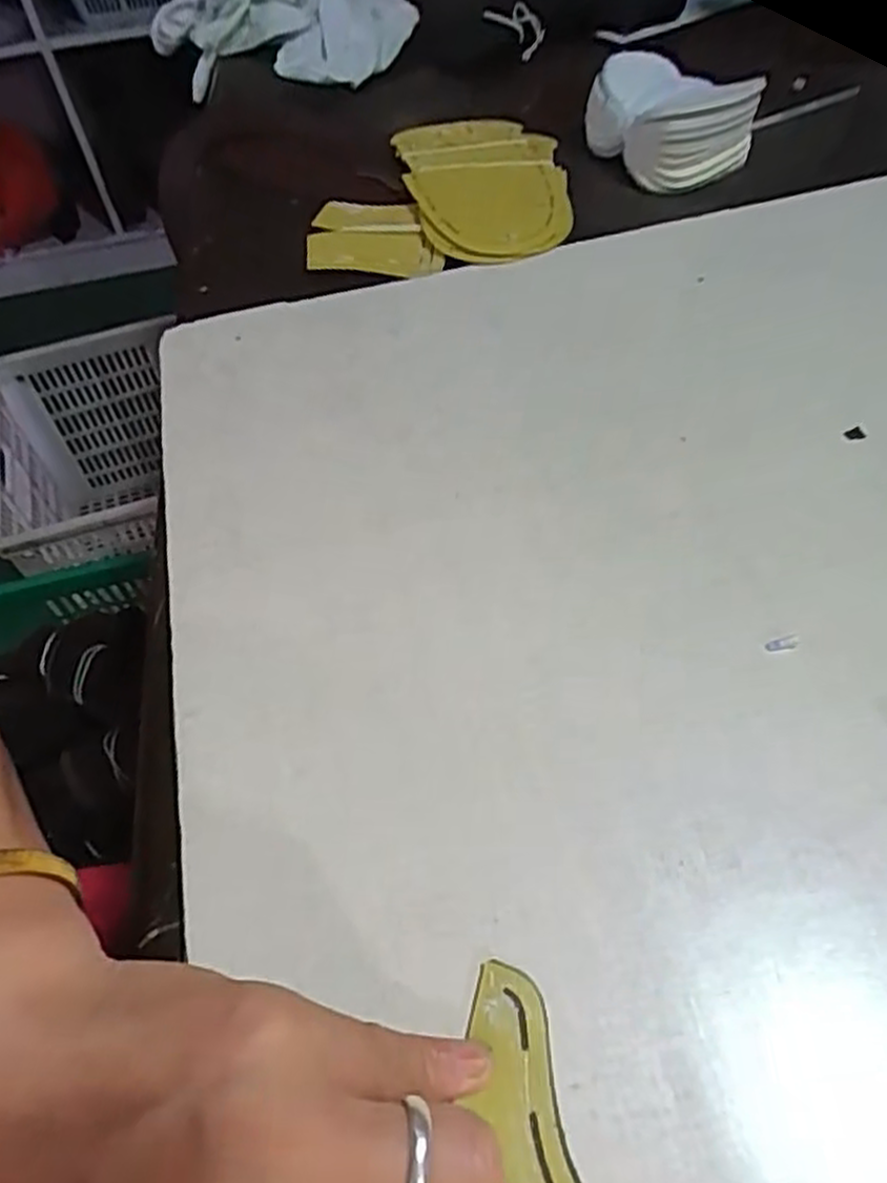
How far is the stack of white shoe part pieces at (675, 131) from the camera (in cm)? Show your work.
Endpoints: (585, 108), (751, 144)
Actual size ≈ 11.5 cm
Size in the image = sqrt((751 - 585)^2 + (144 - 108)^2) = 170 px
Focal length ≈ 760 px
Distance from the camera = focal length * actual size / size in the image = 760 * 11.5 / 170 = 51.4 cm
